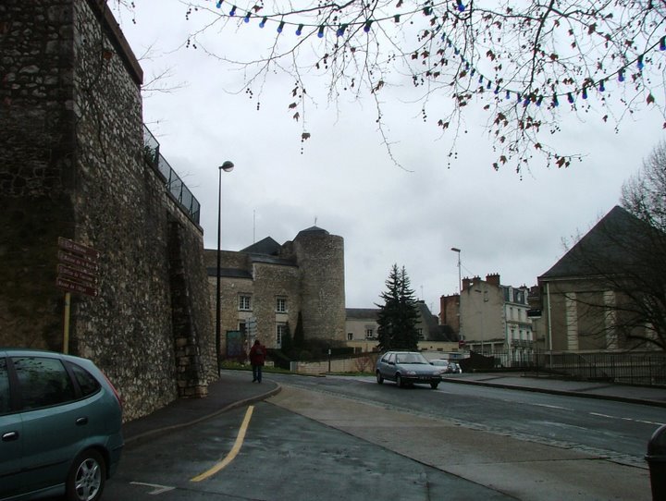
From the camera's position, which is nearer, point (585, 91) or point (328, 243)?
point (585, 91)

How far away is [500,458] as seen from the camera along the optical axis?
941 cm

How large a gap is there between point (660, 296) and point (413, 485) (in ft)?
76.0

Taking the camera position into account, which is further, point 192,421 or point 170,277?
point 170,277

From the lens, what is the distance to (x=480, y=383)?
2845 centimetres

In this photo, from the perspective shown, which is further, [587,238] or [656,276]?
[587,238]

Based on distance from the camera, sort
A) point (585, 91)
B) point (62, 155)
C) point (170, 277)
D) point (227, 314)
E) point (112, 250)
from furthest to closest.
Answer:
point (227, 314), point (170, 277), point (112, 250), point (62, 155), point (585, 91)

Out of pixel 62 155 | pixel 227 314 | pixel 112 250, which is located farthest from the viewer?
pixel 227 314

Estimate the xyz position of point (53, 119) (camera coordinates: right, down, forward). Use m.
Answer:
(-4.57, -2.14, 9.93)

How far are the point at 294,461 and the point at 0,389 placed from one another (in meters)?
4.53

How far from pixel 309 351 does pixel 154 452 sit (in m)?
55.5

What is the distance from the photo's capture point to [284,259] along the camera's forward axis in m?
72.3

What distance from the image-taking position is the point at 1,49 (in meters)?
9.85

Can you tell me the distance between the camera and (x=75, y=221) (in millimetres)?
9766

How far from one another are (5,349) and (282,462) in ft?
14.2

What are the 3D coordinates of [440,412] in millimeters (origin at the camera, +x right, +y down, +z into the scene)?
(2847, 4289, 16062)

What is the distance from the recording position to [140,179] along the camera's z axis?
576 inches

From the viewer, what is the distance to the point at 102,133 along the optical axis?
1159cm

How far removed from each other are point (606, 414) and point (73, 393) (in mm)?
14315

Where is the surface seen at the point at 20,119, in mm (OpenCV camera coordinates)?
(-5102, -2139, 9938)

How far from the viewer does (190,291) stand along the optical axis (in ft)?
61.7

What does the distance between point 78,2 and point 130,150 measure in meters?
4.05

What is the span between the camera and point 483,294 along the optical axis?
253ft
